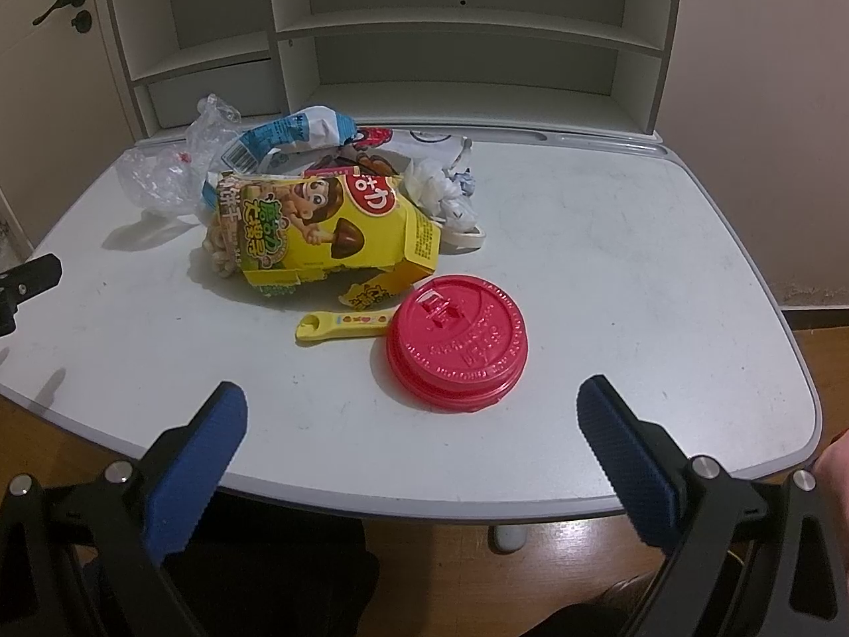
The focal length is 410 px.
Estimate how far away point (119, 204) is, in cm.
38.3
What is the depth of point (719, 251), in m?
0.291
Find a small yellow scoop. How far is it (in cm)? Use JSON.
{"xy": [344, 325], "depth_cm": 24.4}
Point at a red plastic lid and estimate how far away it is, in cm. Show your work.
Position in the image: (454, 345)
Edge pixels: (399, 304), (516, 382)
Size in pixels = sqrt((516 - 399)^2 + (382 - 304)^2) = 141 px
Actual size: about 7.8 cm
Distance from the camera = focal length * actual size / size in pixels = 410 * 7.8 / 141 = 22.7 cm
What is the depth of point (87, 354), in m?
0.235
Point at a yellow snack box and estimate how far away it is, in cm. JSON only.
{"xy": [325, 229], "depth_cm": 24.2}
